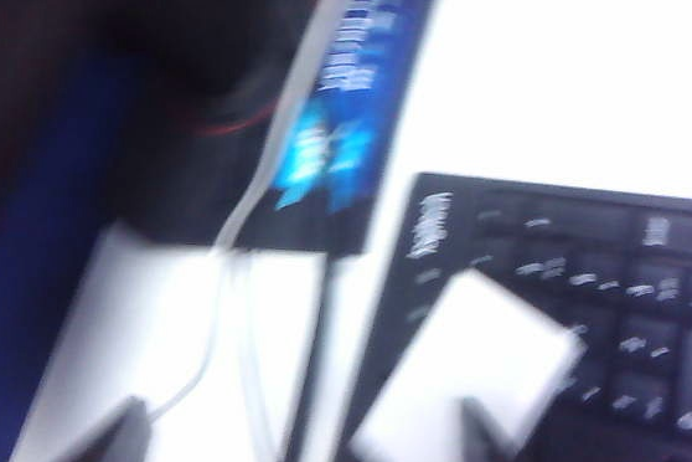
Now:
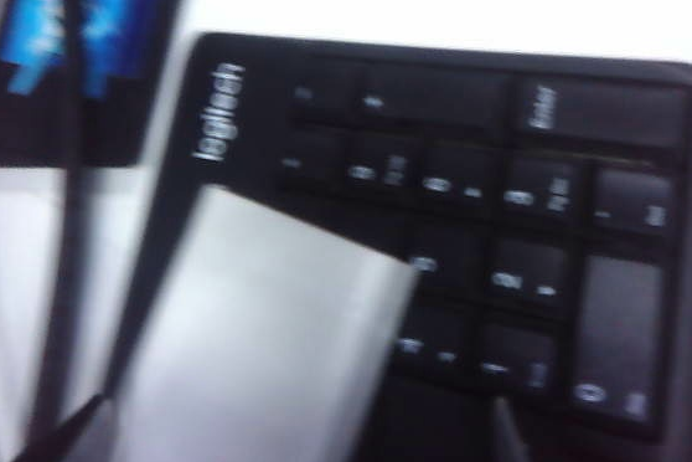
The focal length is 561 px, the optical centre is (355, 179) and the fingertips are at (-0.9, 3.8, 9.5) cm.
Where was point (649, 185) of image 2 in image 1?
out of view
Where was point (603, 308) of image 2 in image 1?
out of view
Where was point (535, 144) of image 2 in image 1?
[651, 255]
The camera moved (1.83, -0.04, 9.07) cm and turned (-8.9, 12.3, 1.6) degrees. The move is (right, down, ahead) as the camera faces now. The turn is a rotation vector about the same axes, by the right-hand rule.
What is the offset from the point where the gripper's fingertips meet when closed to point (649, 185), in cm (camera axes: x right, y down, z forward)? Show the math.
Match in image 1: out of view, so can't triangulate
Estimated depth ≈ 12.2 cm
Right of the camera = (x − centre x) × depth / focal length = (649 − 355) × 12.2 / 561 = 6.4 cm
Down from the camera = (y − centre y) × depth / focal length = (185 − 179) × 12.2 / 561 = 0.1 cm
Offset = (right, down, depth) − fingertips = (6.4, 0.1, 12.2) − (-0.9, 3.8, 9.5) = (7.3, -3.7, 2.7) cm
Would closing now pinch that exact spot? no
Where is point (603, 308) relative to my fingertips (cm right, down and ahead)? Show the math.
Match in image 1: out of view, so can't triangulate
Estimated depth ≈ 11.9 cm
Right of the camera = (x − centre x) × depth / focal length = (603 − 355) × 11.9 / 561 = 5.3 cm
Down from the camera = (y − centre y) × depth / focal length = (308 − 179) × 11.9 / 561 = 2.7 cm
Offset = (right, down, depth) − fingertips = (5.3, 2.7, 11.9) − (-0.9, 3.8, 9.5) = (6.2, -1.1, 2.4) cm
Would closing now pinch that exact spot? no
